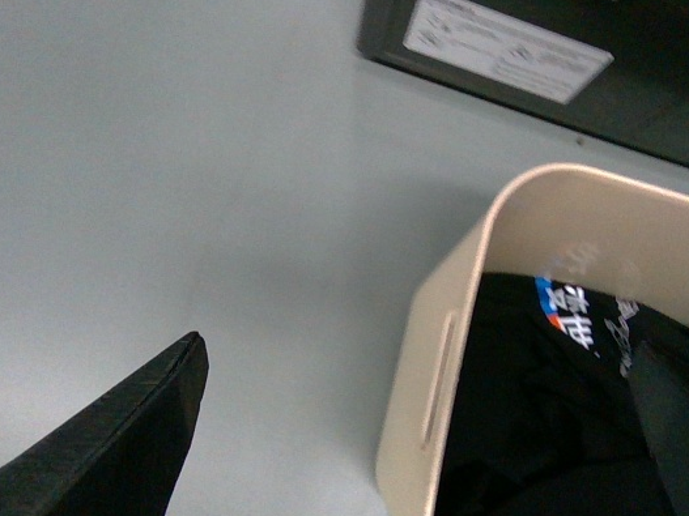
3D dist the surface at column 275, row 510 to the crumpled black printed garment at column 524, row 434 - 20.7 cm.
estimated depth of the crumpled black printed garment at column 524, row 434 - 40.6 cm.
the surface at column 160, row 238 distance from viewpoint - 46.7 cm.
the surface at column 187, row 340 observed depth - 9.7 cm.
